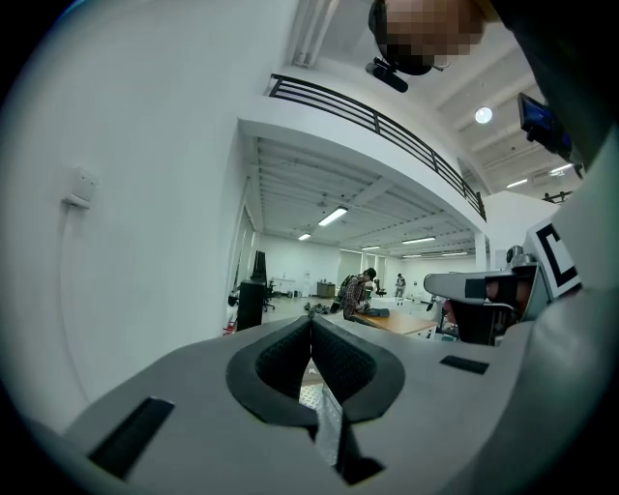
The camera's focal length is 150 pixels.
farther object (the point at (238, 211) | the point at (358, 258)): The point at (358, 258)
which farther the point at (405, 180) vs the point at (337, 268): The point at (337, 268)
the point at (314, 295) depth: 5.93 m
the point at (298, 134) depth: 1.18 m
camera range to the point at (421, 203): 2.37 m
real distance the point at (358, 258) to the point at (337, 268): 1.09 m
